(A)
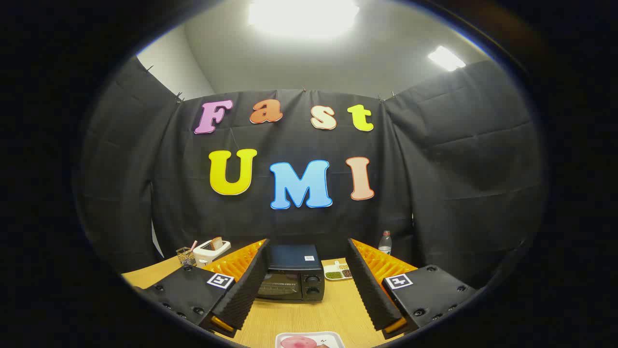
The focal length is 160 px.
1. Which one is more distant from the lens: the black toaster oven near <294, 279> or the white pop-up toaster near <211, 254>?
white pop-up toaster
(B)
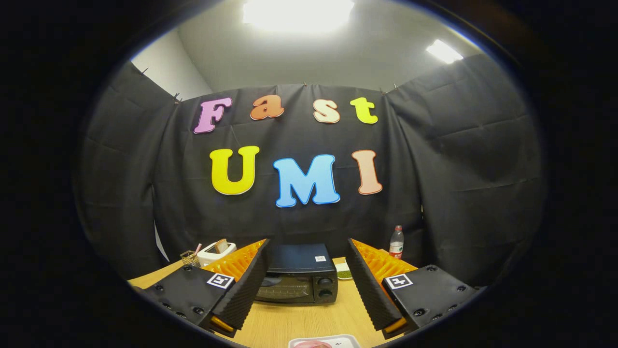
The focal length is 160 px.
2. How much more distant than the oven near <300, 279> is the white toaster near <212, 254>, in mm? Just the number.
109
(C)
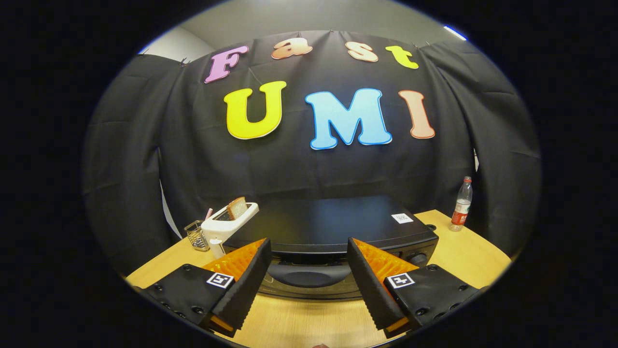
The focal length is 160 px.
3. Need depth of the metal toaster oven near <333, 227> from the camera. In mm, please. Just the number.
237
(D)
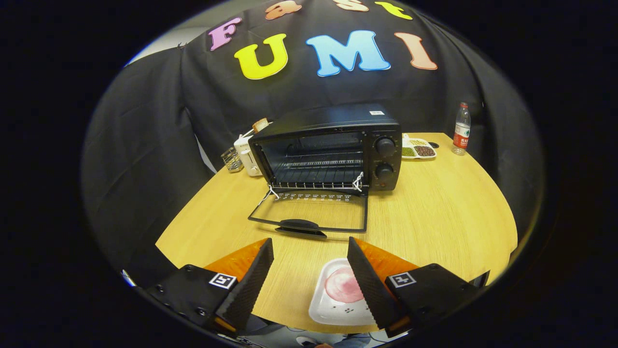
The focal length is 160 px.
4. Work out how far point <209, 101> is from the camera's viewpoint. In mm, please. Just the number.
692
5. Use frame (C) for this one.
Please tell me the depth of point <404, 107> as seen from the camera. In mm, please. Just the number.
591
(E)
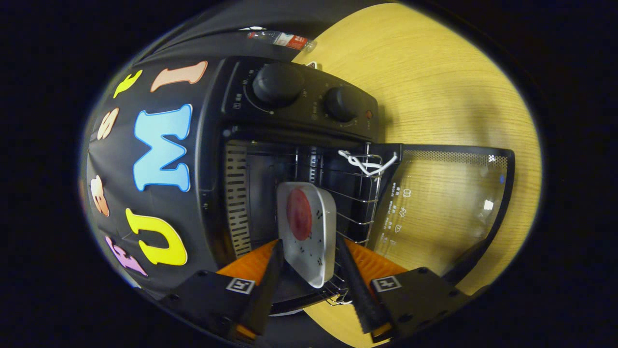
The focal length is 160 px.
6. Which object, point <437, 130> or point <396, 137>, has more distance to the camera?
point <396, 137>
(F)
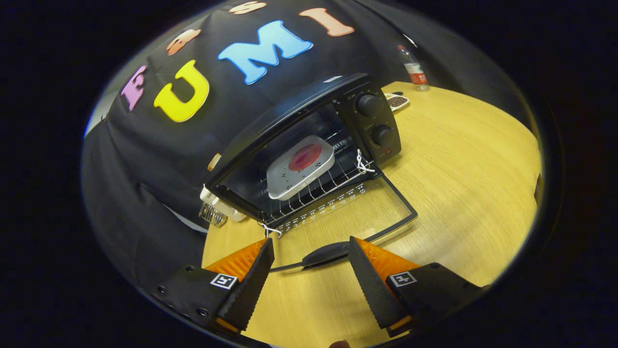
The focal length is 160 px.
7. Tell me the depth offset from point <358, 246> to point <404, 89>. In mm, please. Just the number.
308
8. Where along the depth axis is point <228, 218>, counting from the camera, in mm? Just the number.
485
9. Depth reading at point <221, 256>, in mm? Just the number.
376
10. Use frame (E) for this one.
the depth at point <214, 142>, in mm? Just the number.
82
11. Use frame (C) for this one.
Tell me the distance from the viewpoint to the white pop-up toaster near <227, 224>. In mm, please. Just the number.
315
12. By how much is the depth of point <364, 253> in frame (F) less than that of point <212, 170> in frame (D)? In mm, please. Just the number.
868
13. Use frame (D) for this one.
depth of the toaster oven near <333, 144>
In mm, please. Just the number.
544
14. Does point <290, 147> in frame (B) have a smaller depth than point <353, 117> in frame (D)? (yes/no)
no
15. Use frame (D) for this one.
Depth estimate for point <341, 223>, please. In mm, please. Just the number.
319
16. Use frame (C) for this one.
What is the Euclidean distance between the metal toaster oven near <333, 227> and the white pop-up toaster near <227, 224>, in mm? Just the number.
246
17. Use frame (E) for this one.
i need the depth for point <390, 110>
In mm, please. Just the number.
164
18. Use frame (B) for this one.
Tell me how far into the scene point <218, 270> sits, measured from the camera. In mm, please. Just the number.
74
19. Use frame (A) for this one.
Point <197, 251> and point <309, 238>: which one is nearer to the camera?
point <197, 251>
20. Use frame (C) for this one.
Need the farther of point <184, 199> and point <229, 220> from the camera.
point <184, 199>
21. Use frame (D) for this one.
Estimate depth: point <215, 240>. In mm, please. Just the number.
336
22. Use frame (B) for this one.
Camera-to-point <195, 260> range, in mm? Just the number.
466
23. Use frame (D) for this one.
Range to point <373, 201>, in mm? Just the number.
344
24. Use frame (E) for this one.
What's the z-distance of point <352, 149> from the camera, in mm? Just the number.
153
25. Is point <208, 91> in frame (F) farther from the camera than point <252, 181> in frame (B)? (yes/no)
no
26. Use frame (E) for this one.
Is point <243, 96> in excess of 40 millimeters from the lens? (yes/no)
yes
